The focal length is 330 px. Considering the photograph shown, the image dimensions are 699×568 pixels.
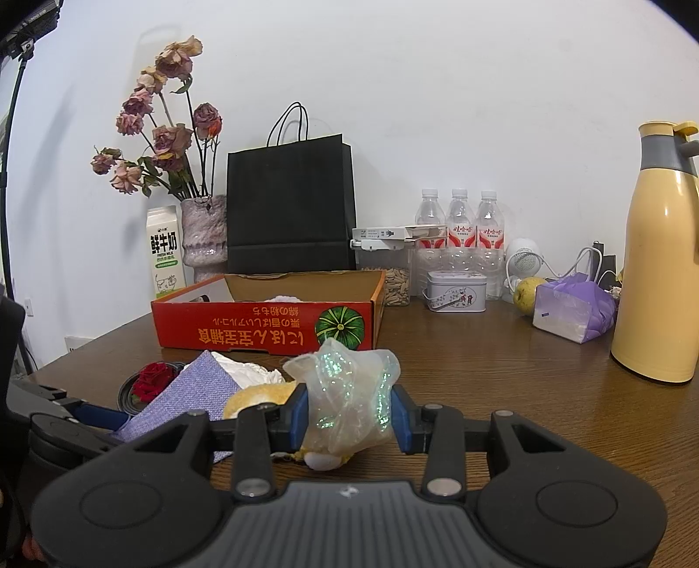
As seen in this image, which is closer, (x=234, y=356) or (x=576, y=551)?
(x=576, y=551)

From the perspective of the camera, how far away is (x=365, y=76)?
574 millimetres

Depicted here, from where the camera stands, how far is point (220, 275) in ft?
2.01

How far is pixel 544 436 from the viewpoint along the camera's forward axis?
2.80 inches

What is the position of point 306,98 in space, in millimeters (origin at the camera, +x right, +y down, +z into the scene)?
(-99, -490, 609)

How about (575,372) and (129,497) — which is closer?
(129,497)

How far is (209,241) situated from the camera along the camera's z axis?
616 millimetres

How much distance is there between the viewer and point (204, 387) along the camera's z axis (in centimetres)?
24.8

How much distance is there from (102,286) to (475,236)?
1.11 meters

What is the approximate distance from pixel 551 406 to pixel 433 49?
73.1 cm

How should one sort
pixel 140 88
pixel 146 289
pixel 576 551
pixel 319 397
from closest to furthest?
pixel 576 551
pixel 319 397
pixel 140 88
pixel 146 289

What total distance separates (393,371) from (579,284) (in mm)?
433

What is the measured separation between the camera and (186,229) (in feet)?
2.01

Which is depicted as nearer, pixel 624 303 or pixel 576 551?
pixel 576 551

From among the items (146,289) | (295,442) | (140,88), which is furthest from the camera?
(146,289)

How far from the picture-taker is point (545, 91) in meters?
0.51

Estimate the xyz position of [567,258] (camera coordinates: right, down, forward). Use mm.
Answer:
(494, -132, 614)

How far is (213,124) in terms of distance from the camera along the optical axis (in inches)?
17.83

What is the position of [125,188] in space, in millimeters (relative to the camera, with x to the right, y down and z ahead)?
(-458, -258, 504)

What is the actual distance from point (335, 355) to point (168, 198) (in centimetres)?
82.7

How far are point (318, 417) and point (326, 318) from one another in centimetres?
24.7

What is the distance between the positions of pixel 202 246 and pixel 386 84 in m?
0.53

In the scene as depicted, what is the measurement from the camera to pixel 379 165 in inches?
24.99
